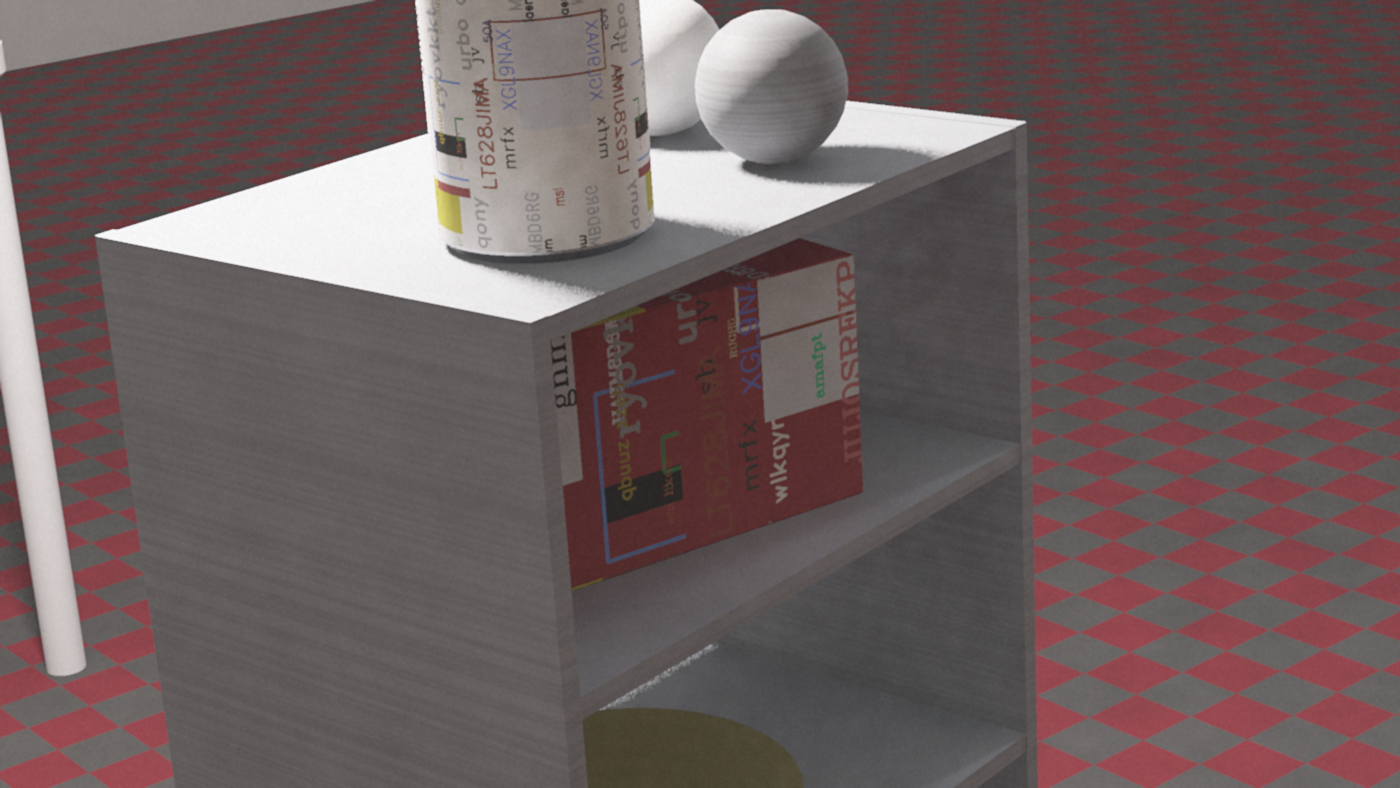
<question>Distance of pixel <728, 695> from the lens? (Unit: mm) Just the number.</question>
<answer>1104</answer>
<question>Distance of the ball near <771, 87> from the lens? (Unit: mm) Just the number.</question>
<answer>900</answer>
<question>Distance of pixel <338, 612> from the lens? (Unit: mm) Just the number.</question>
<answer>869</answer>
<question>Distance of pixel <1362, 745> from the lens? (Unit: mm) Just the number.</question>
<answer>1588</answer>
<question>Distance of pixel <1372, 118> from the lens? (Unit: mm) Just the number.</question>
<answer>3126</answer>
